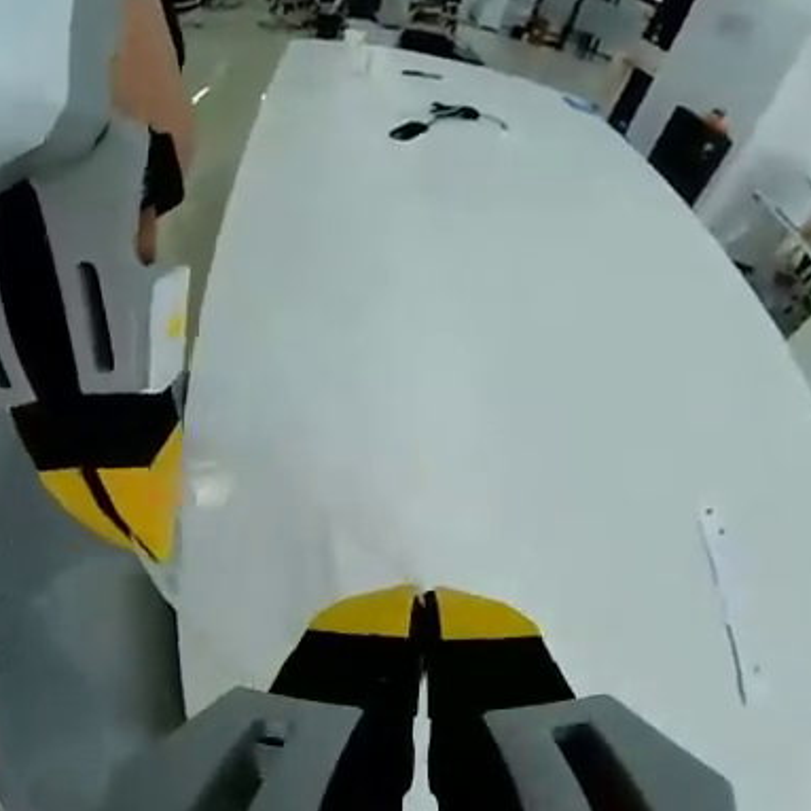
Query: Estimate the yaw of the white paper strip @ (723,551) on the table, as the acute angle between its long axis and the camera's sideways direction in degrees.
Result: 83 degrees
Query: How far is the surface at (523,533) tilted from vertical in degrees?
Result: 90 degrees
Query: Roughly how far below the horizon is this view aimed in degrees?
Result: 56 degrees
